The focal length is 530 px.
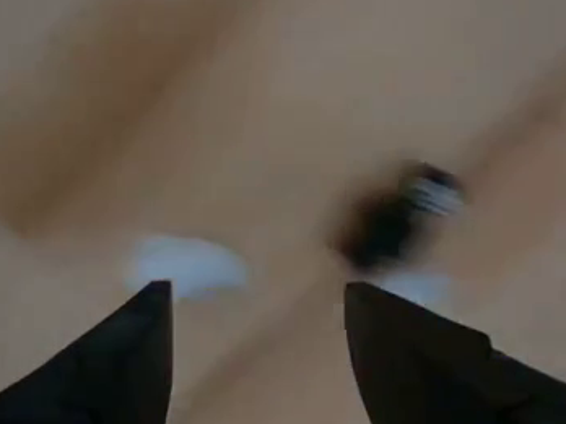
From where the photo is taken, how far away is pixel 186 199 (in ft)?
0.429

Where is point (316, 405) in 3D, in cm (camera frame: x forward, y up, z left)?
(16.2, -5.9, -1.0)

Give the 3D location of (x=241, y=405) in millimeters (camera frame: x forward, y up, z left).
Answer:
(154, -57, 13)

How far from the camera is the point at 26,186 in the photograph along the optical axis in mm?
119

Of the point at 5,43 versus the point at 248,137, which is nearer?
the point at 5,43

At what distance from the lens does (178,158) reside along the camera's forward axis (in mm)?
127

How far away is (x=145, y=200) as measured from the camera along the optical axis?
128 mm

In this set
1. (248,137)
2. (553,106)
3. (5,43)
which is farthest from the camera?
(553,106)

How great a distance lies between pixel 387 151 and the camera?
143 mm

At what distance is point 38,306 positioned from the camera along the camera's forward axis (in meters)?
0.128

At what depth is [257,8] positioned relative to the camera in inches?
4.81

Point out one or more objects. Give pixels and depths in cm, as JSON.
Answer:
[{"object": "white trinket", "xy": [184, 263], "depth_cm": 13.5}]

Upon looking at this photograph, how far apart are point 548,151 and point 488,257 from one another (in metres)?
0.034

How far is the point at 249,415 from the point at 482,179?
0.095 m

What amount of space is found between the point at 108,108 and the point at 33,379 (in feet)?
0.243

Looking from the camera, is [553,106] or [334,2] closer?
[334,2]

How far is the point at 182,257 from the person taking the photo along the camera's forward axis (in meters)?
0.135

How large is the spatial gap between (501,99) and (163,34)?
0.299 ft
